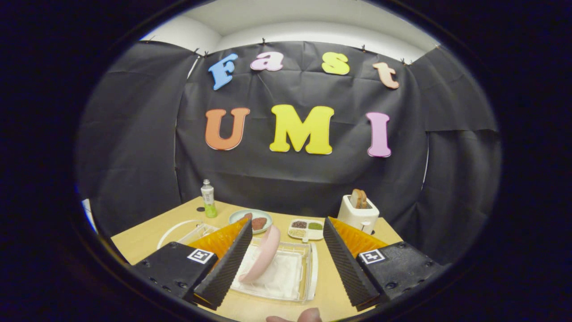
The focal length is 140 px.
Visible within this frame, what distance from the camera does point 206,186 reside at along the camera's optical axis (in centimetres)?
54.3

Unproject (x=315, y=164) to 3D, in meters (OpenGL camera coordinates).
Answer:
(0.138, -0.002, -0.785)

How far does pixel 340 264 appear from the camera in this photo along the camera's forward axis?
0.241 ft

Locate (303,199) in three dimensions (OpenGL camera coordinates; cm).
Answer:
(7.7, -22.8, -80.3)

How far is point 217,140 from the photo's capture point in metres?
0.782

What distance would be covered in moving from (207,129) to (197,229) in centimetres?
67.9

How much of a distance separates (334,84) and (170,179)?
4.310 feet

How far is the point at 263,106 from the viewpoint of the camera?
29.68 inches

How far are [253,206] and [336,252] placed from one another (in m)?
0.810

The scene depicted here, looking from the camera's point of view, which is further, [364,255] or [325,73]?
[325,73]

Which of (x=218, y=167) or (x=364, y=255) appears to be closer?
(x=364, y=255)

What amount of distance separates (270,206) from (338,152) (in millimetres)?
532

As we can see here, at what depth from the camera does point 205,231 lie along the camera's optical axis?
43.5 centimetres

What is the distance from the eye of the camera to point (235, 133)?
77.8 centimetres

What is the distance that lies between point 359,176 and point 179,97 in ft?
4.428

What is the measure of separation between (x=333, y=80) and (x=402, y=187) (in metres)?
0.899

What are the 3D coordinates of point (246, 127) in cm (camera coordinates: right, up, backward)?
(-24.6, 24.3, -77.1)

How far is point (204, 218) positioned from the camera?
569 millimetres

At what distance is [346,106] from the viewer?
29.21 inches

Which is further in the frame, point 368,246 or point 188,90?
point 188,90

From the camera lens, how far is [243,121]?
2.514 ft
